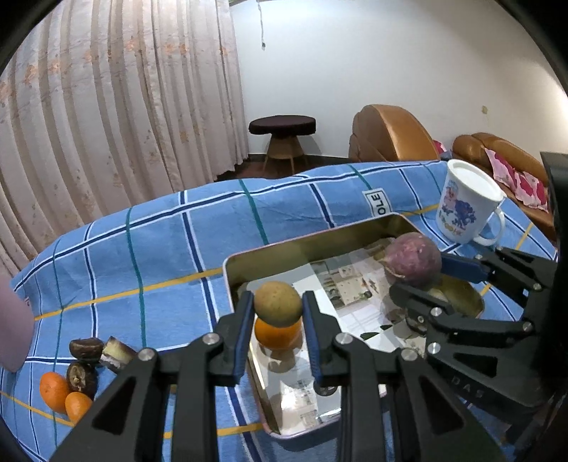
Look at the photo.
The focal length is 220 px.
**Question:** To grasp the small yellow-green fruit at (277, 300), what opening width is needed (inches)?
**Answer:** 1.0in

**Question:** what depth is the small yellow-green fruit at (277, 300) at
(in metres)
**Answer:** 0.107m

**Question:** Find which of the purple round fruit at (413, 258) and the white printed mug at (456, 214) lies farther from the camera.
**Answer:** The white printed mug

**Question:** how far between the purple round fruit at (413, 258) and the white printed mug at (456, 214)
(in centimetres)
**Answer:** 17.7cm

